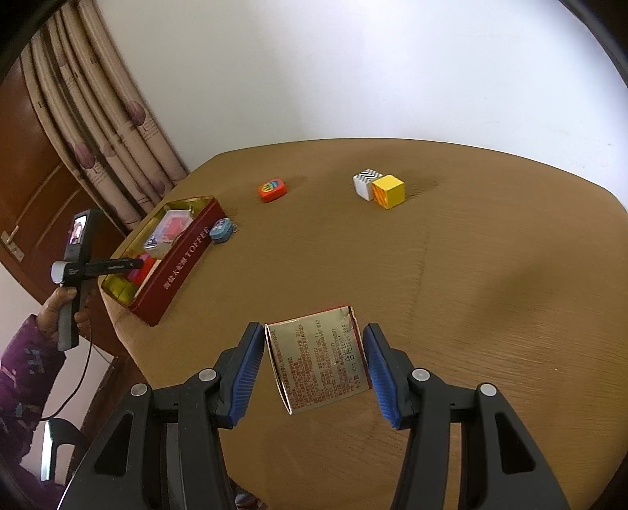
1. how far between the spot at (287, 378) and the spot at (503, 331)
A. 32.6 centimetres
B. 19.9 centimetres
B
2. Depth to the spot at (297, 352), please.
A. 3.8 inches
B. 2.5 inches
A
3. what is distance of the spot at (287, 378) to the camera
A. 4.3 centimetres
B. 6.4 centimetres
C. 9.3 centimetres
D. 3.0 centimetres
C
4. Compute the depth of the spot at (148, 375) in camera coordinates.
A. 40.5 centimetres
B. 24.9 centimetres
B
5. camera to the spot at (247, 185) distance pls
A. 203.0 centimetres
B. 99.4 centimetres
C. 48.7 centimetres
C
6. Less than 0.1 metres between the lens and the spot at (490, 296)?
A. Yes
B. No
B
